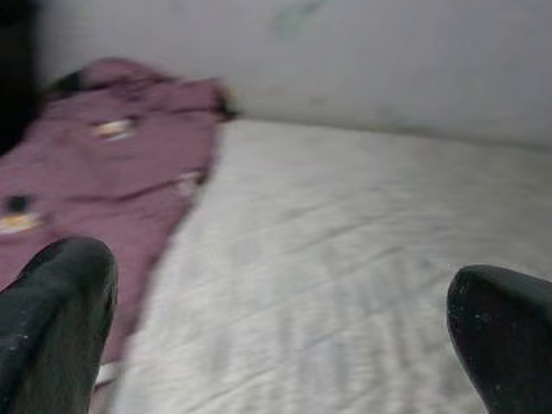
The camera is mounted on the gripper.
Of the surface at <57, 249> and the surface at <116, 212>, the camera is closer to the surface at <57, 249>.
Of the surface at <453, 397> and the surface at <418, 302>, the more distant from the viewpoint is the surface at <418, 302>.
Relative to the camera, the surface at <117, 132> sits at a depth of 120.1 cm.
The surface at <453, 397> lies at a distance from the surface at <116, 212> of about 58.3 cm.
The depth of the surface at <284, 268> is 82.2 cm.
